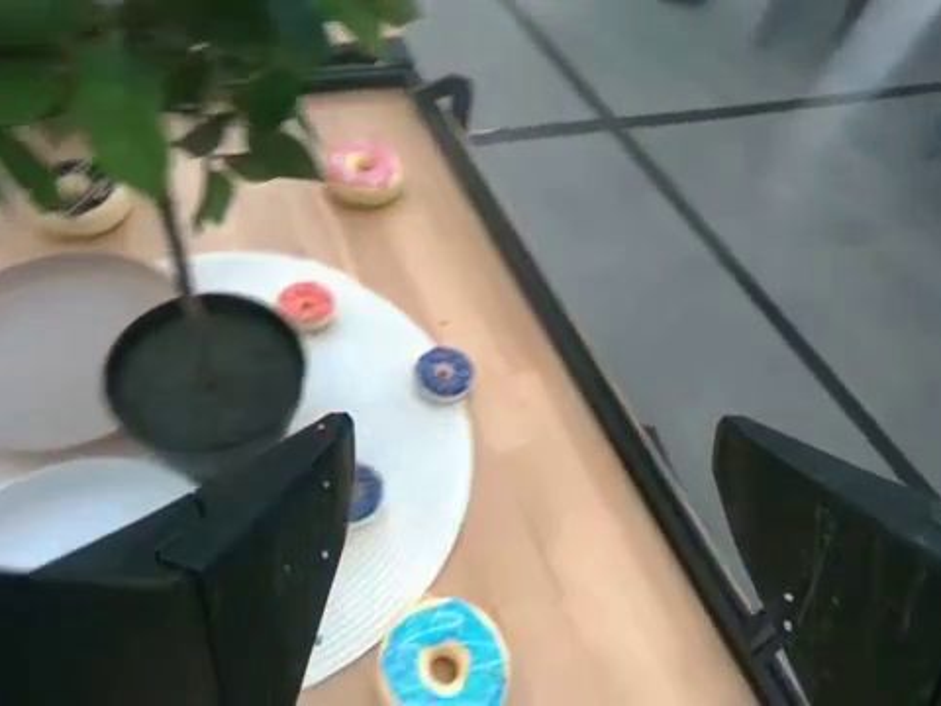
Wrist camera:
Question: If the pot seen at x=206, y=393 stays put, which way does the large blue donut go to reach it, right or left?
Answer: left

Question: moving the gripper 0.1 m forward: do the fingertips end up short of the pot seen at x=206, y=393? Answer yes or no.
Answer: yes

Question: The pot seen at x=206, y=393 remains still. In the picture, must the large blue donut travel down or up to get to it?
Answer: up

